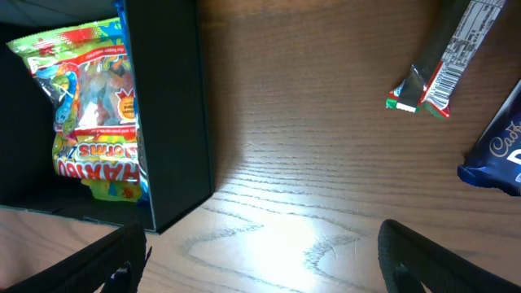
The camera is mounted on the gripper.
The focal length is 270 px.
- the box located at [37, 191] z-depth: 28.3 centimetres
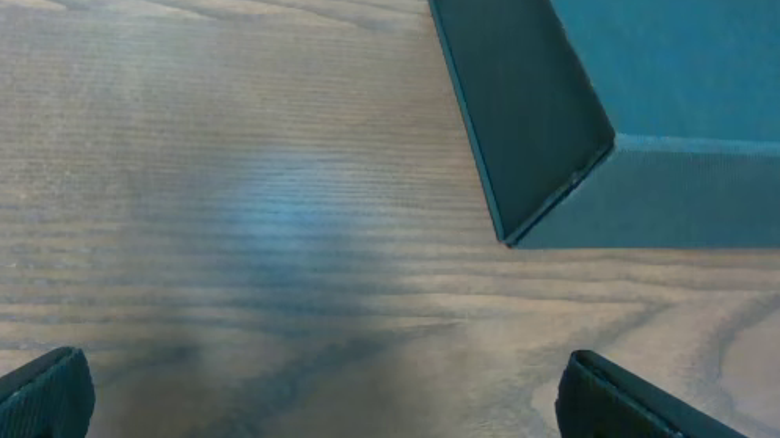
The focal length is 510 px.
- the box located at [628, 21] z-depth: 21.1 centimetres
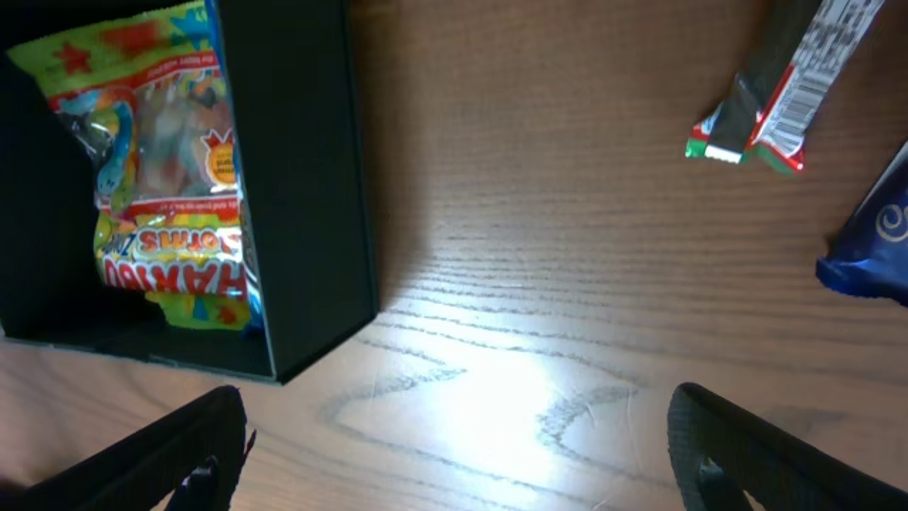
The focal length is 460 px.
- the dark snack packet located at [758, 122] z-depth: 15.4 centimetres
